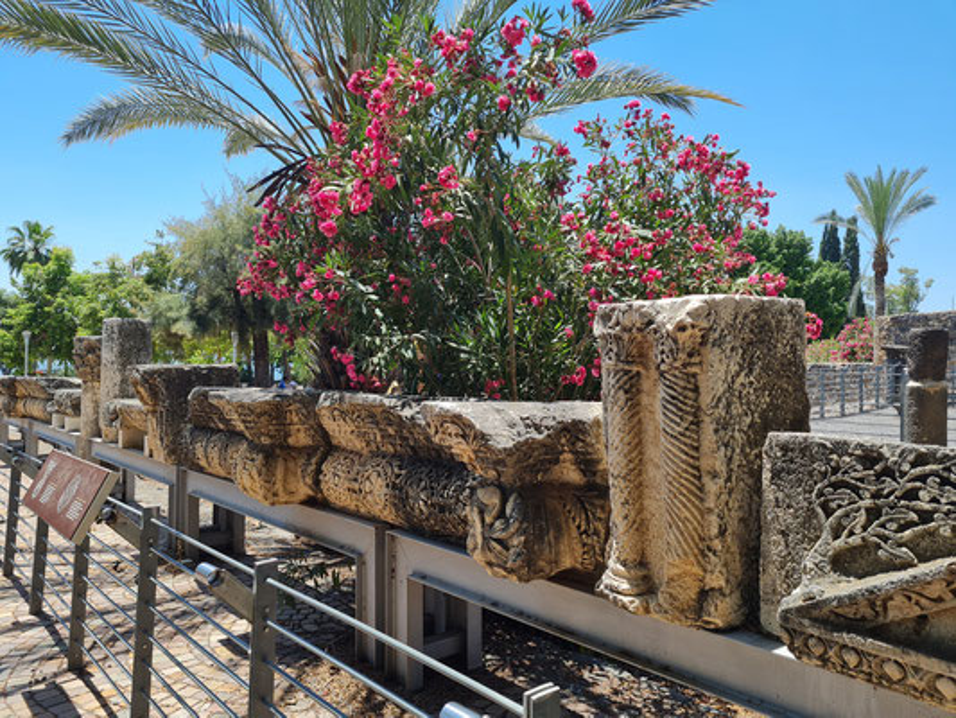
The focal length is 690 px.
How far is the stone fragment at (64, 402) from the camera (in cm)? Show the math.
Endpoints: (52, 402), (80, 402)
Real size ≈ 25.0 cm
Size in pixels = 80 - 52 = 28 px
Distance from the camera = focal length · real size / size in pixels = 690 · 25.0 / 28 = 616.1 cm
